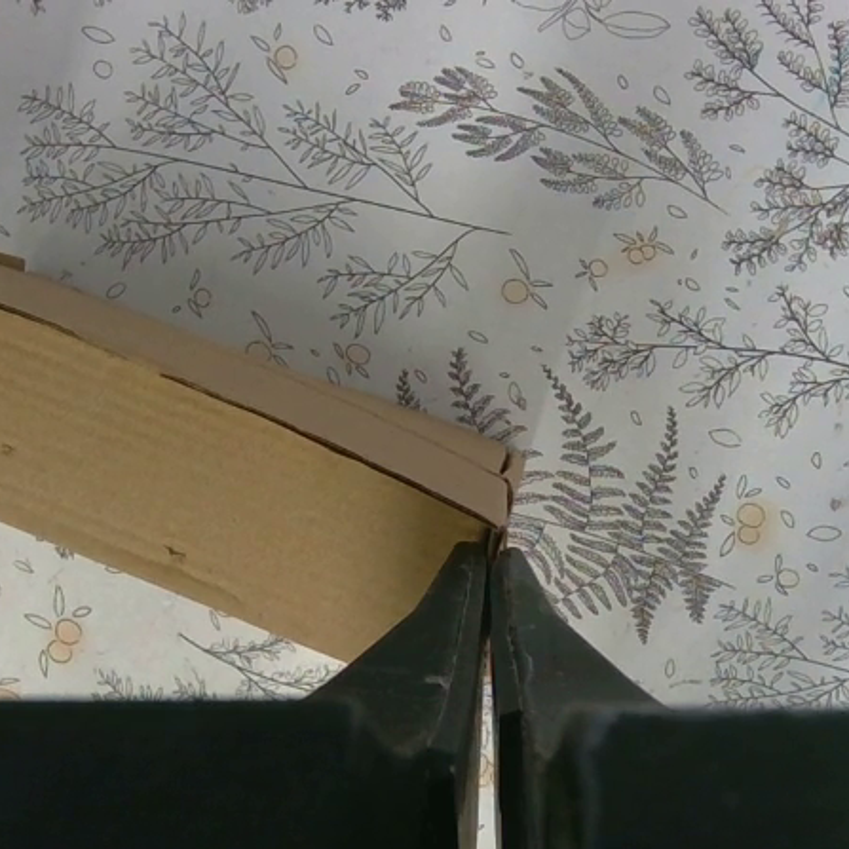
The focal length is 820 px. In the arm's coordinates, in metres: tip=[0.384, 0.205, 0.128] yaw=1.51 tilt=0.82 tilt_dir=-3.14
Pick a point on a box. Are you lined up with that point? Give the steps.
Box: at (234, 479)
Where the gripper would land if lowered vertically: (519, 499)
Offset right in the image ≈ -0.059 m
Offset up in the image ≈ 0.013 m
Image right, in the arm's axes = (cos(yaw), sin(yaw)) = (cos(1.51), sin(1.51)) = (0.061, 0.998)
Image up, in the arm's axes = (-sin(yaw), cos(yaw)) = (-0.998, 0.061)
Move = offset right × image right + offset up × image up = -0.059 × (0.061, 0.998) + 0.013 × (-0.998, 0.061) = (-0.017, -0.058) m
Target = tip + move = (0.384, 0.205) + (-0.017, -0.058) = (0.367, 0.147) m
Length of the move = √((-0.017)² + (-0.058)²) = 0.060 m
Lined up (within 0.02 m)? 0.060 ≥ 0.02, so no
